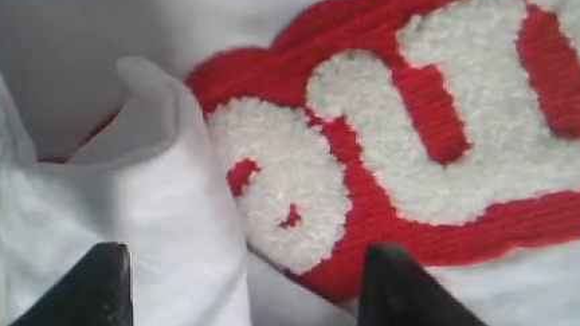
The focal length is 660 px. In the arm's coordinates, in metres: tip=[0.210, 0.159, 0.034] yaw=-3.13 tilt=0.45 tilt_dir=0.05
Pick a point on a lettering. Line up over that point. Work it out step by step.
Lettering: at (449, 121)
Spot straight below the gripper: (328, 175)
Error right in the picture ~ 0.025 m
Error up in the picture ~ 0.019 m
Picture right, in the arm's axes = (cos(yaw), sin(yaw)) = (cos(-3.13), sin(-3.13)) = (-1.000, -0.012)
Picture up, in the arm's axes = (-sin(yaw), cos(yaw)) = (0.012, -1.000)
Move = error right * picture right + error up * picture up = 0.025 * (-1.000, -0.012) + 0.019 * (0.012, -1.000) = (-0.025, -0.019) m
Goal = tip + move = (0.210, 0.159) + (-0.025, -0.019) = (0.185, 0.140) m
Length of the move = sqrt((-0.025)**2 + (-0.019)**2) = 0.031 m
Lined up to begin with (within 0.02 m)? 0.031 >= 0.02, so no
